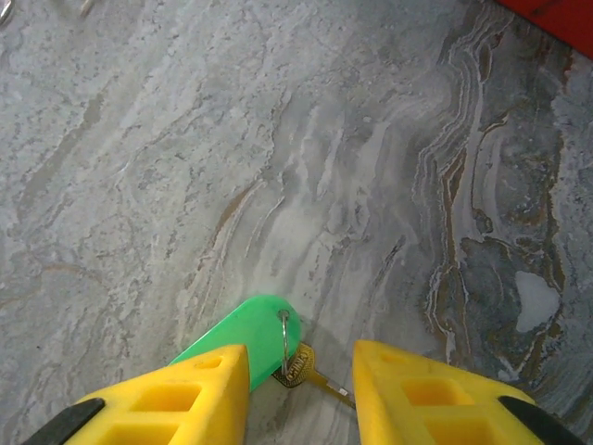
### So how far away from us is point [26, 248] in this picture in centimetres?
I'd say 11.0 cm.

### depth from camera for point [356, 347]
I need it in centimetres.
Close to 9.1 cm.

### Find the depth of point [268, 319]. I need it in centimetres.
11.2 cm or so.

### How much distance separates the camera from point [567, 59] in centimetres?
15.0 cm, roughly.

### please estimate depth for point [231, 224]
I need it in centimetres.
Point [231, 224] sits about 12.0 cm away.

